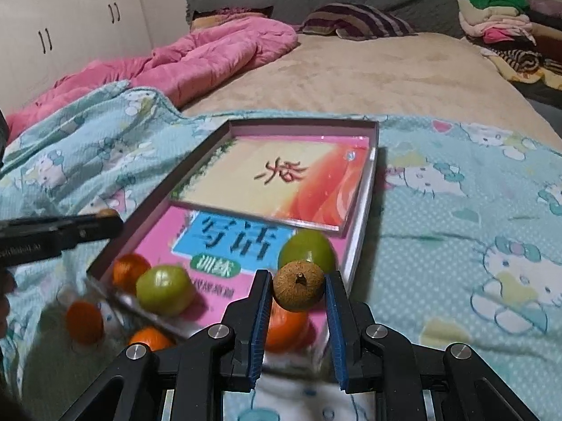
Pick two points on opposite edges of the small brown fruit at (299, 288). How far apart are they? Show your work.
Real span ≈ 2.2 cm
Edge pixels: (299, 260), (299, 311)
Span in the image = 311 - 260 = 51 px
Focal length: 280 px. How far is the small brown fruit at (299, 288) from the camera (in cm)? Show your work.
Distance from the camera = focal length * real span / span in the image = 280 * 2.2 / 51 = 12.1 cm
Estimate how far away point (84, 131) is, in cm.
39.4
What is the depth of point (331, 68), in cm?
70.5
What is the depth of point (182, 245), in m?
0.25
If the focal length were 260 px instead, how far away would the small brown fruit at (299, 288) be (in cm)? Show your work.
Distance from the camera = focal length * real span / span in the image = 260 * 2.2 / 51 = 11.2 cm
